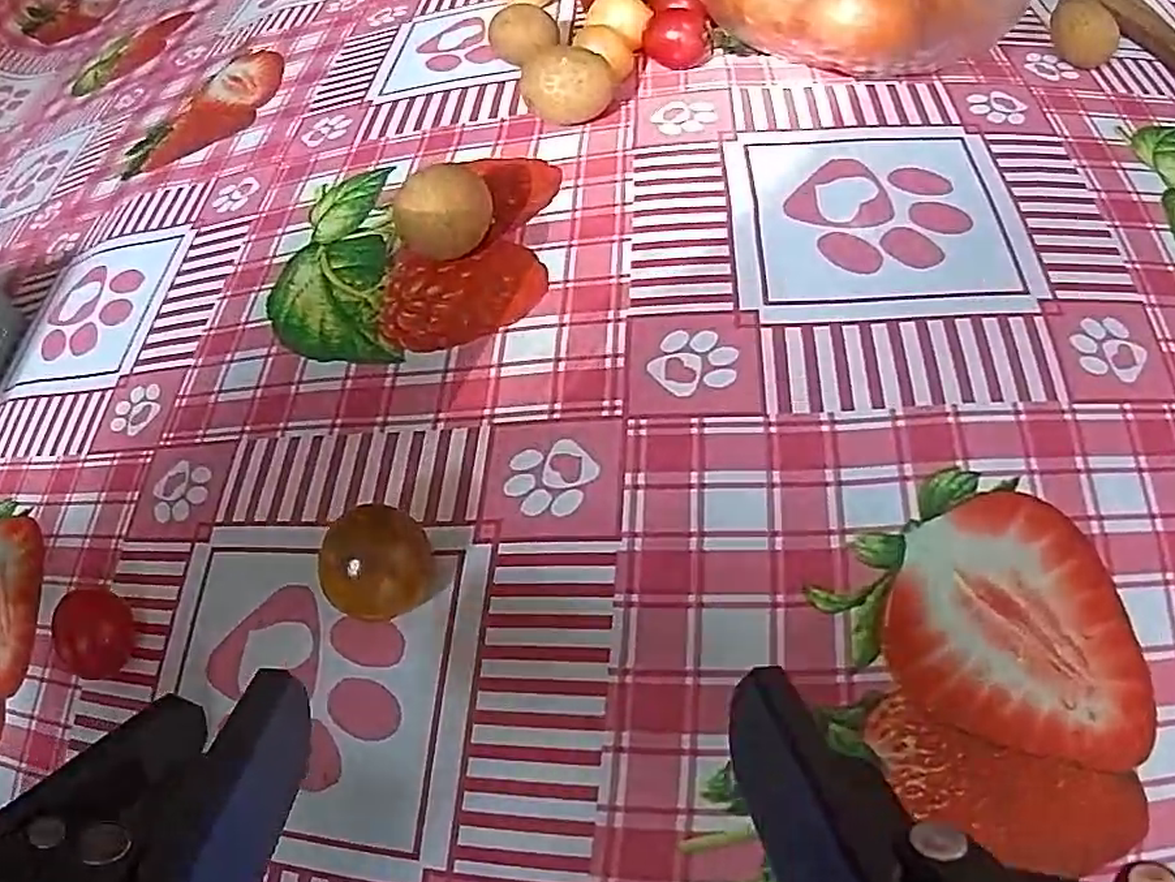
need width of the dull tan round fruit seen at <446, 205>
2.6 centimetres
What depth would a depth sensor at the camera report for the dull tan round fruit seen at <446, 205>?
19.2 centimetres
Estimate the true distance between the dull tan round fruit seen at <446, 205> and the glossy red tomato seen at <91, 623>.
13.2 centimetres
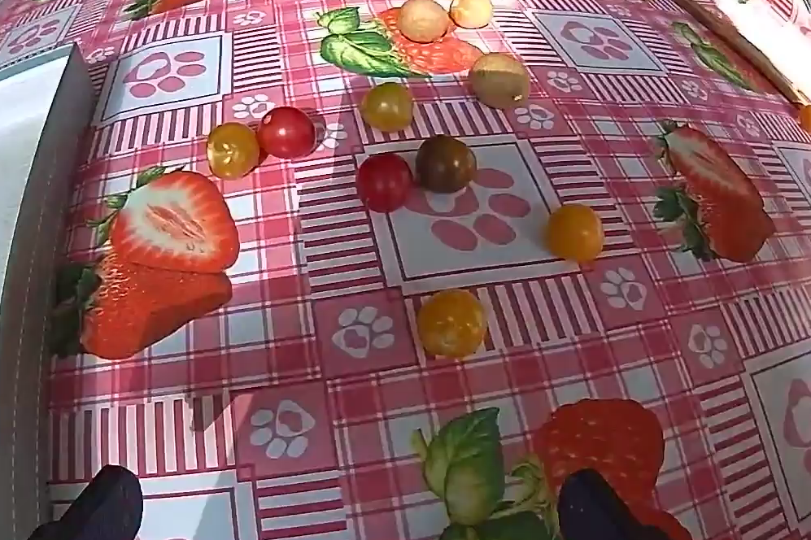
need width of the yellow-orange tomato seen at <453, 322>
2.1 centimetres
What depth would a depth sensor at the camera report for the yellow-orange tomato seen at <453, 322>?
14.3 centimetres
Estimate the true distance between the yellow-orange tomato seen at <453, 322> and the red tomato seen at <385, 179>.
5.9 centimetres
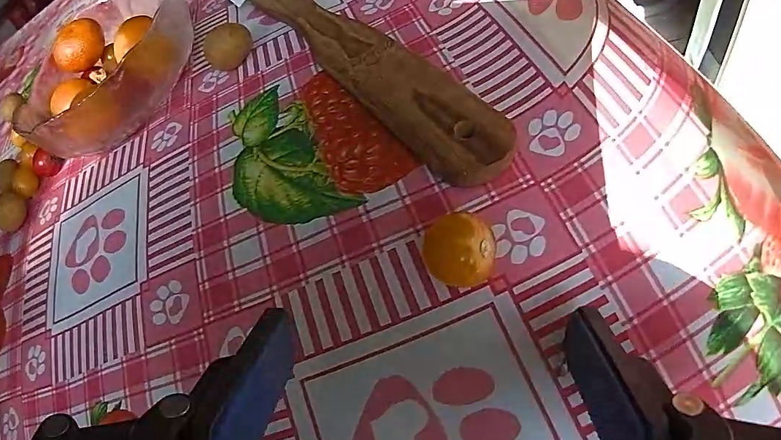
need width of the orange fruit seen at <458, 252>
2.1 centimetres
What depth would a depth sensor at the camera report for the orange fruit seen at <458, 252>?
12.5 centimetres
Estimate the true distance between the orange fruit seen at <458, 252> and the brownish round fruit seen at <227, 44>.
16.4 centimetres
